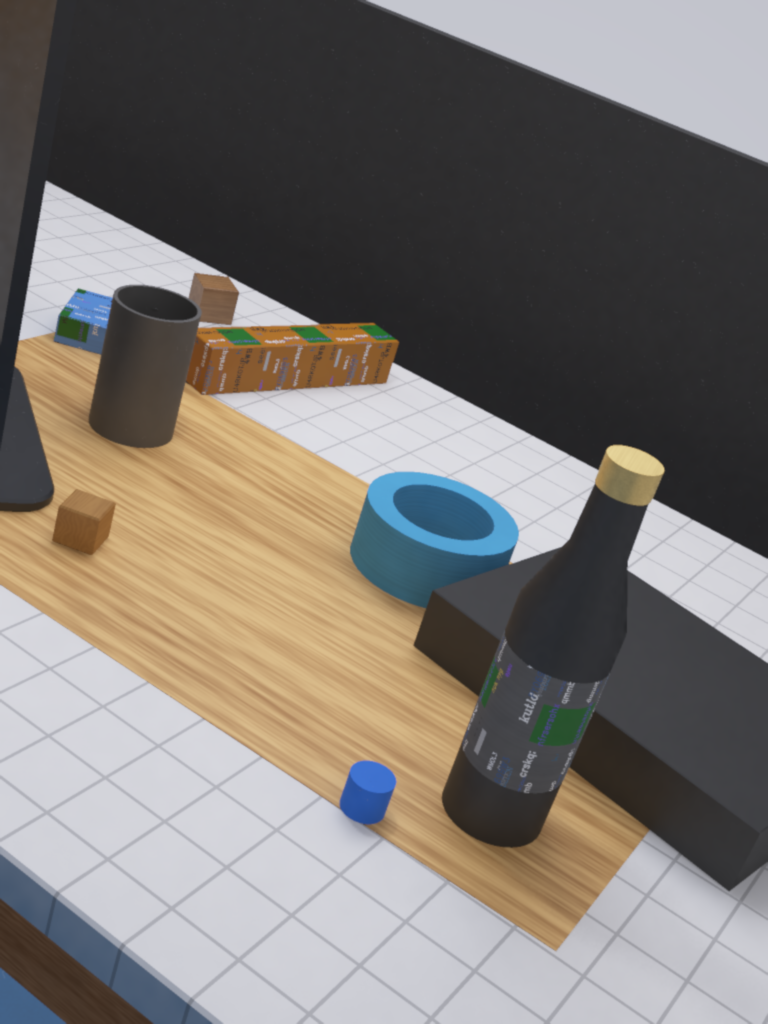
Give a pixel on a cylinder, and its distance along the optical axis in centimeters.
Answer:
(367, 792), 74.3 centimeters

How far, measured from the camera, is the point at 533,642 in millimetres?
714

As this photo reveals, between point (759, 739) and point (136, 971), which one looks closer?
point (136, 971)

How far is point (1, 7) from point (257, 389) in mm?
511

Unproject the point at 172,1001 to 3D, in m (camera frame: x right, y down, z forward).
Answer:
(-0.095, 0.220, 0.625)

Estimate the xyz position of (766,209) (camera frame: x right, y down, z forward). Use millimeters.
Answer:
(349, -276, 1270)

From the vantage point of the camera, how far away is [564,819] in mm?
805

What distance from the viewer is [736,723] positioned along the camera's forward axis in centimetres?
86.0

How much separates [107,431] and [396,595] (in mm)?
261

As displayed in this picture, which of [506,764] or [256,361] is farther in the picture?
[256,361]

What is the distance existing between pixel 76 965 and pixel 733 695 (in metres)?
1.139

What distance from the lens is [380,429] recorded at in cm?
120.7

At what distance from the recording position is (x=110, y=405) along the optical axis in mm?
1039

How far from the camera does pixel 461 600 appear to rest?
897 mm

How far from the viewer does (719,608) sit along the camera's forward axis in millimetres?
1092

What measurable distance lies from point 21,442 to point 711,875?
55.0 centimetres

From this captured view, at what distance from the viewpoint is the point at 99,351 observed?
1.177 m

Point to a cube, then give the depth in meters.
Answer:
[83, 522], 0.896 meters

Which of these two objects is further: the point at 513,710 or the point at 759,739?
the point at 759,739
